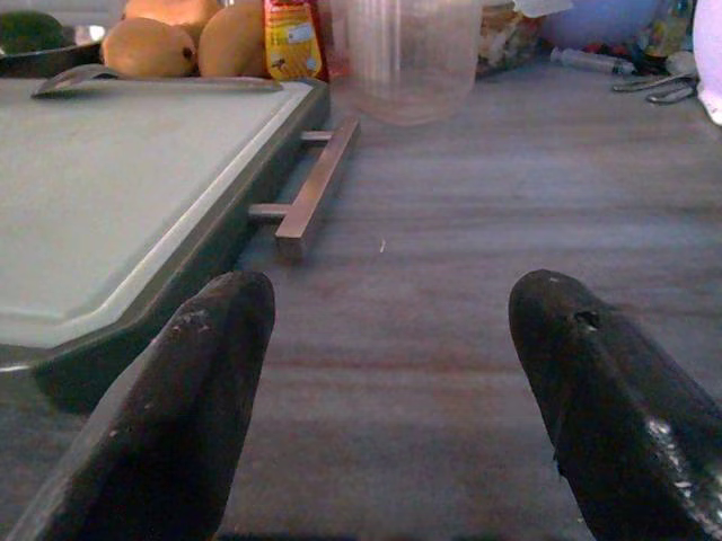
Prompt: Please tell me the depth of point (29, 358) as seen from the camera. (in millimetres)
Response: 124 millimetres

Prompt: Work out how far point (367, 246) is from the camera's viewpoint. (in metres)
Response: 0.197 metres

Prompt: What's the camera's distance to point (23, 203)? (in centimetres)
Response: 19.0 centimetres

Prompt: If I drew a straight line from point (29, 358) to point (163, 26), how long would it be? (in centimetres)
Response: 34.3 centimetres

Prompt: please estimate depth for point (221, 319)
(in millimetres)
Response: 73 millimetres

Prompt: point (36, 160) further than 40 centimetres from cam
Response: no

